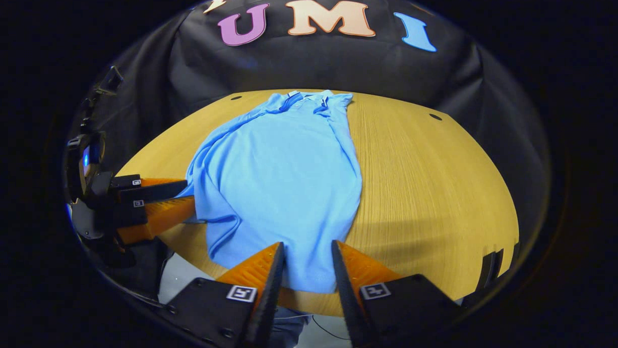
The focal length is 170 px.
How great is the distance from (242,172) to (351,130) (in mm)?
229

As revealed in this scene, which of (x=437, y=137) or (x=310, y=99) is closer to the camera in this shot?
(x=437, y=137)

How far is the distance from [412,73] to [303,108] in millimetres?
537

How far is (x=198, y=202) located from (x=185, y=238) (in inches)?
2.34

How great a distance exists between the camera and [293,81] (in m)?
0.630

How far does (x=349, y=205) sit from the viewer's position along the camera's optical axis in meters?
0.176

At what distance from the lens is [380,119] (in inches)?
14.44

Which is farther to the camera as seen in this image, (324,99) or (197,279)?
(324,99)

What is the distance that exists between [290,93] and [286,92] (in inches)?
3.59

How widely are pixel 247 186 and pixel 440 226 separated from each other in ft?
0.855

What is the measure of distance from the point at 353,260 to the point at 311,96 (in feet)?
1.766

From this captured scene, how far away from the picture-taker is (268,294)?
0.061 metres

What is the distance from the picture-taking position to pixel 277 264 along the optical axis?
3.94 inches

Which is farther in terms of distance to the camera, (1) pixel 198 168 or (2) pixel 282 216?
(1) pixel 198 168

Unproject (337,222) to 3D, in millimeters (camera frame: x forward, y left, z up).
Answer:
(161, -30, -57)

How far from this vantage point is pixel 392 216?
0.161 m

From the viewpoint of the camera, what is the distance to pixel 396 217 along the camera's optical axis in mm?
160

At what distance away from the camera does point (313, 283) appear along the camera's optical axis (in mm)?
112

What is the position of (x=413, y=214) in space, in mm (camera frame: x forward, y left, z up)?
(160, -126, -54)

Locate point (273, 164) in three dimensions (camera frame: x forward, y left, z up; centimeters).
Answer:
(23.7, 5.2, 1.7)

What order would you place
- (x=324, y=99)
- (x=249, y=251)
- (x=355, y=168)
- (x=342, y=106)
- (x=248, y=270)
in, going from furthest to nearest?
(x=324, y=99)
(x=342, y=106)
(x=355, y=168)
(x=249, y=251)
(x=248, y=270)

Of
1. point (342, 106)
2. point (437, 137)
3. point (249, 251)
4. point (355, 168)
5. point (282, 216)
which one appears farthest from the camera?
point (342, 106)

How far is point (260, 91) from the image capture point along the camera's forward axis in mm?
674
